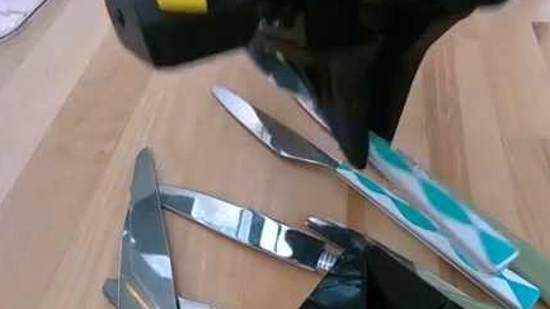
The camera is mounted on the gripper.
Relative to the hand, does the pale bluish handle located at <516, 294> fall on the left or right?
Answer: right
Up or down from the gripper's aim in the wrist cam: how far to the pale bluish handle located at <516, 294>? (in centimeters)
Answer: 5.2 centimeters down
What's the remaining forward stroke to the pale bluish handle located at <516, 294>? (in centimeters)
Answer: ~6.8 centimeters
